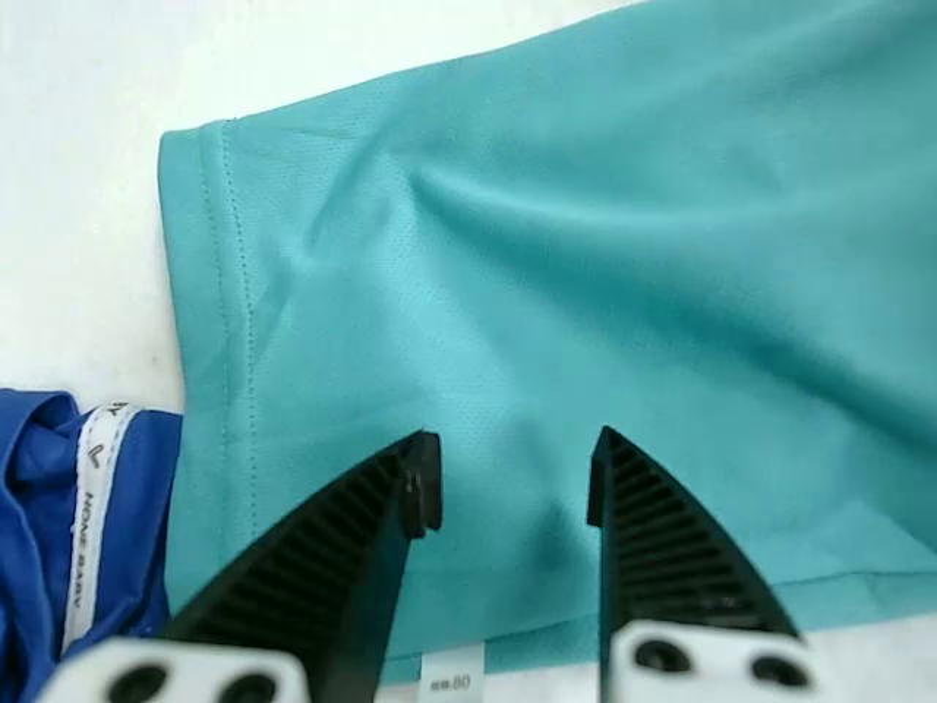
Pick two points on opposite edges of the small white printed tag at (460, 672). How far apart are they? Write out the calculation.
True size ≈ 1.4 cm
Edge pixels: (420, 672), (483, 672)
Apparent size = 483 − 420 = 63 px
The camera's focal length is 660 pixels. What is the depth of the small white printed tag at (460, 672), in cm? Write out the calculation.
Depth = focal length × true size / apparent size = 660 × 1.4 / 63 = 14.7 cm
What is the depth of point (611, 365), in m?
0.160
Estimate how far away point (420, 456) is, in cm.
12.6
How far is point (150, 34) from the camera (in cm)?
22.4
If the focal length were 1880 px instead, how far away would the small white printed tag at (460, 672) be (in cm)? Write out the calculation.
Depth = focal length × true size / apparent size = 1880 × 1.4 / 63 = 41.8 cm
